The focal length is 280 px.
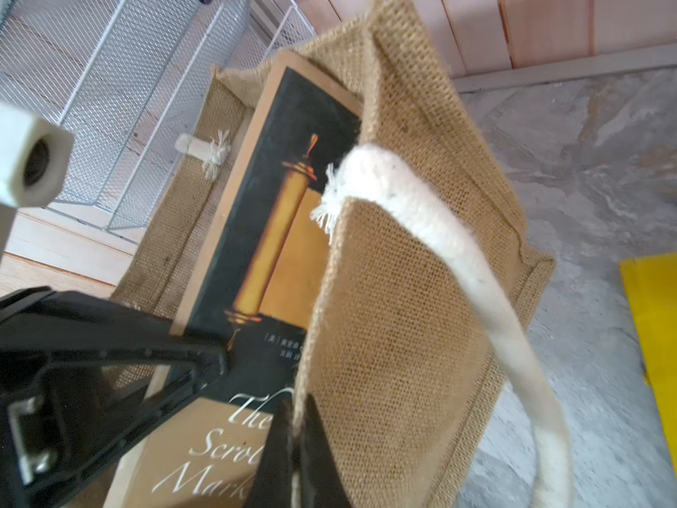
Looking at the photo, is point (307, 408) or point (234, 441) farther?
point (234, 441)

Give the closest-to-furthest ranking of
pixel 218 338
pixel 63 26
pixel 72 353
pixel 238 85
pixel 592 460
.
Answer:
pixel 72 353 → pixel 218 338 → pixel 238 85 → pixel 592 460 → pixel 63 26

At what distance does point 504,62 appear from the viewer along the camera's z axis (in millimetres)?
345

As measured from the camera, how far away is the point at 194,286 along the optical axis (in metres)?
0.11

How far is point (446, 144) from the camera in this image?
0.348 feet

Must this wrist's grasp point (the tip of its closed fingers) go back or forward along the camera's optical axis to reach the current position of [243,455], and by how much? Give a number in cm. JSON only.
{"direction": "forward", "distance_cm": 2.9}

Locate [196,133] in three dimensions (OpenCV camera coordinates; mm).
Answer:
(-101, -79, 187)

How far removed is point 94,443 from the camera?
8.4cm

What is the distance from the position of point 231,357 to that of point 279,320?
24 millimetres

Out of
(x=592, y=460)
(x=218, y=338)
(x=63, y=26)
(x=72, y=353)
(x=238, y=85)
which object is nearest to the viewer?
(x=72, y=353)

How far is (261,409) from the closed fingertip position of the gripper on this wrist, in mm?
39

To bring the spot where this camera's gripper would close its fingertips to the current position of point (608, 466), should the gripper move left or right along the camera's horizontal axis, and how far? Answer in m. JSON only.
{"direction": "right", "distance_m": 0.174}

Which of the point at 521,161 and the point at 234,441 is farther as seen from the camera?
the point at 521,161

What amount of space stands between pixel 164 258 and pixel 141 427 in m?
0.12

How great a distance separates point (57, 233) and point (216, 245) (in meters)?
0.39

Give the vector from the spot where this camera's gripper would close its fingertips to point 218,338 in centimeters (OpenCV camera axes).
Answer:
(-3.4, -1.9, 1.2)

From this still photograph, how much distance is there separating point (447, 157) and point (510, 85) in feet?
0.95

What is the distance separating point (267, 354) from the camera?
0.12 meters

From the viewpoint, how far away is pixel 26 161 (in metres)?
0.08

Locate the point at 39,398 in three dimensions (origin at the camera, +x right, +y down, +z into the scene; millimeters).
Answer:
(-94, 43, 77)

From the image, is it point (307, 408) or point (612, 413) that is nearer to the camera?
point (307, 408)

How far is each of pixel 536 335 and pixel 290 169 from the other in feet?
0.75

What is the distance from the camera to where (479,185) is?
127mm

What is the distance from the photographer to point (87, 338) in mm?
82

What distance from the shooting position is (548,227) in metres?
0.26

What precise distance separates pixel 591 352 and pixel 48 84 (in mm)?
552

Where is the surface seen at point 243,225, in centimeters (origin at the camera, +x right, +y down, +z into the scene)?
(-3.9, -1.1, 11.1)
